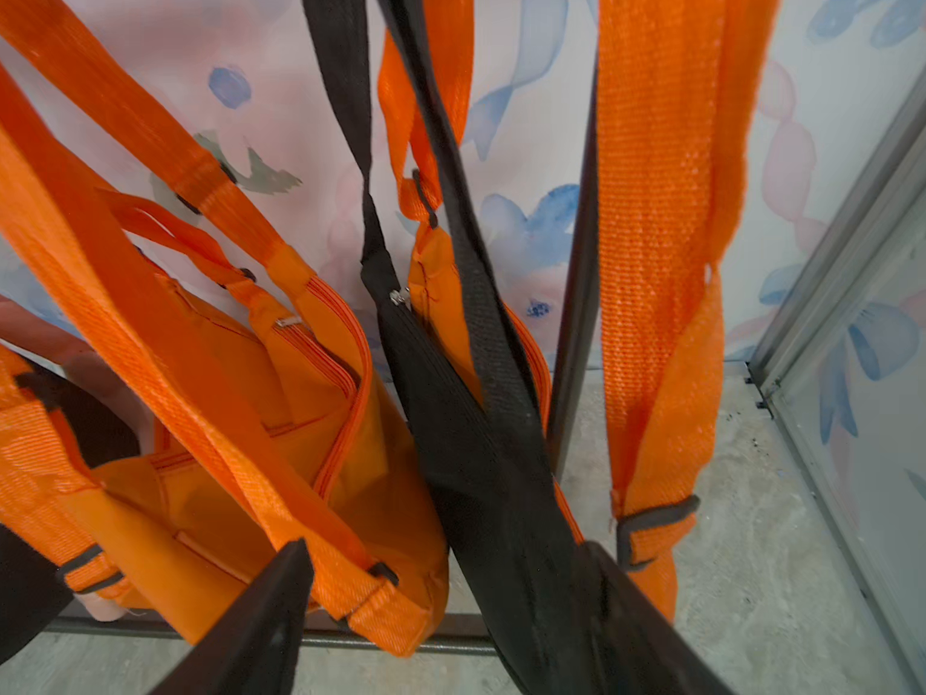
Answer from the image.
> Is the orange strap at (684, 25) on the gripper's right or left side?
right
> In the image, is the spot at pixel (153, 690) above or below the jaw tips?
below
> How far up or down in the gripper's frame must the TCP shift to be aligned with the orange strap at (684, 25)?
10 centimeters up
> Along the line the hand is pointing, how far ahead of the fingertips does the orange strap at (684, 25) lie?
~2 centimeters
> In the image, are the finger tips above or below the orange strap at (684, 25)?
below
